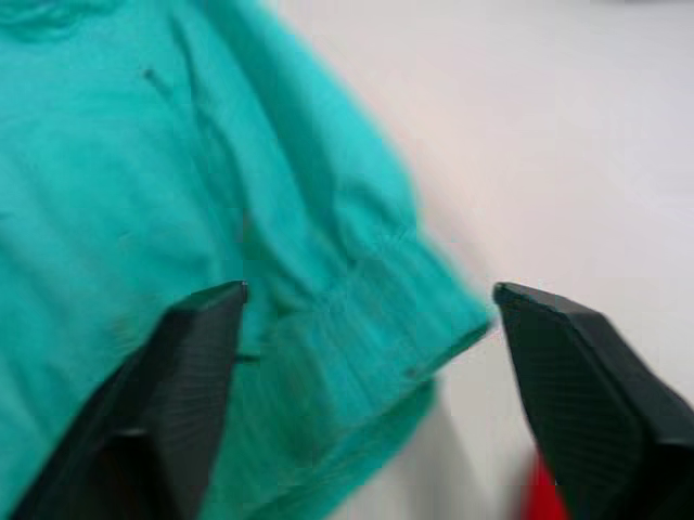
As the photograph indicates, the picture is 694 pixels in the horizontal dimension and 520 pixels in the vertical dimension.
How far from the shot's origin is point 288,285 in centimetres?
11.9

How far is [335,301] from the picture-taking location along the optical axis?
10.6cm

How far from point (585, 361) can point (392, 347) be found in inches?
1.69

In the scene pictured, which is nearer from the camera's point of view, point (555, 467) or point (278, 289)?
point (555, 467)

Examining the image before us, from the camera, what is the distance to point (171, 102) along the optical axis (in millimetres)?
185

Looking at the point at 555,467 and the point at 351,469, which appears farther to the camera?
the point at 351,469

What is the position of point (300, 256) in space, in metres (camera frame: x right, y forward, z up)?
(-0.013, 0.123, 0.000)

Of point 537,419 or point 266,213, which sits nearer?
point 537,419

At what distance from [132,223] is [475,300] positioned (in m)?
0.109

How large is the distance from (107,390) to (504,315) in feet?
0.258

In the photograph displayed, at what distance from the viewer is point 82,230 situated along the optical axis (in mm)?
137

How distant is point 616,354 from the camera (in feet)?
0.220

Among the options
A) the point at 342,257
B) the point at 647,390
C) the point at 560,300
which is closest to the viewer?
the point at 647,390

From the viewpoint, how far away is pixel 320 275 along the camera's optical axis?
11.8cm

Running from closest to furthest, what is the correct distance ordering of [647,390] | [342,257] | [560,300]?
[647,390]
[560,300]
[342,257]

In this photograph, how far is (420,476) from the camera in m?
0.112

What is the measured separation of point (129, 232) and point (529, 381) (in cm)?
12.3

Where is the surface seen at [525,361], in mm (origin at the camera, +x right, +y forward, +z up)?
(37, 88, -22)

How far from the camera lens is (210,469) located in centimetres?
7.4

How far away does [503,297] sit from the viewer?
96 mm

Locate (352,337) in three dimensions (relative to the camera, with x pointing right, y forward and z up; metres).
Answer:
(0.001, 0.101, -0.019)

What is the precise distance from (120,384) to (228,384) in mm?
26
